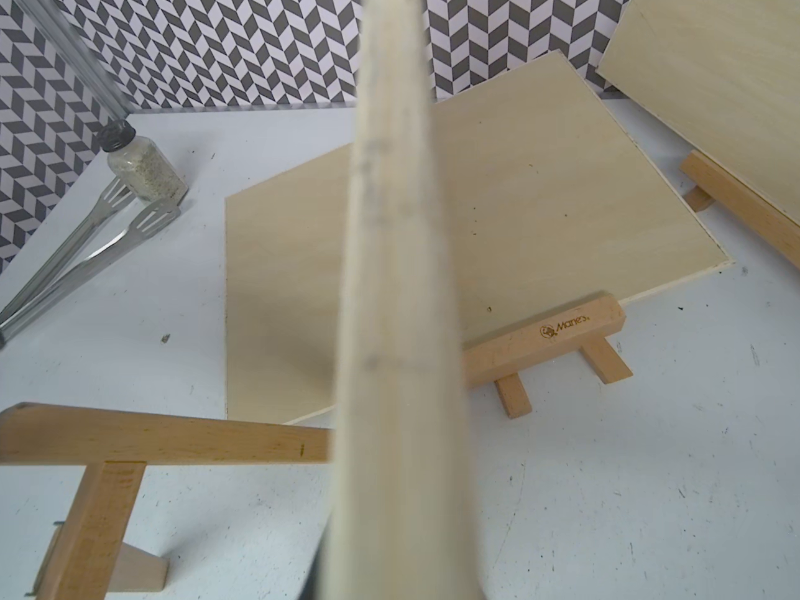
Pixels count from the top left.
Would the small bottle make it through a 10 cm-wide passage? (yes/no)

yes

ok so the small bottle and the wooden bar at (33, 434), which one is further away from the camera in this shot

the small bottle

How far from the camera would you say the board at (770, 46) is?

32.6 cm

